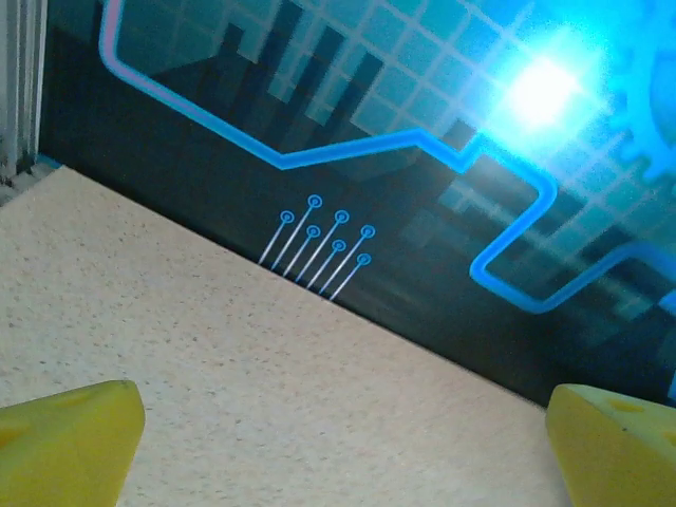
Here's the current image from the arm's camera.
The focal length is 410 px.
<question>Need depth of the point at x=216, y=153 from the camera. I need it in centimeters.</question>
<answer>Around 46 cm.</answer>
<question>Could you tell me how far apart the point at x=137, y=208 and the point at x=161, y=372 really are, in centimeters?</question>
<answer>Around 22 cm.</answer>
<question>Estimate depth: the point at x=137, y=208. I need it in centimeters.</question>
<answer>Around 50 cm.</answer>
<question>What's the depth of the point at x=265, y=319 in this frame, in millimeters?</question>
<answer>Around 493 mm.</answer>
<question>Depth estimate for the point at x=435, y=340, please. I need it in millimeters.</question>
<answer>Around 592 mm.</answer>
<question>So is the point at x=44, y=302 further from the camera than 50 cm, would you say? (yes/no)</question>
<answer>No.</answer>
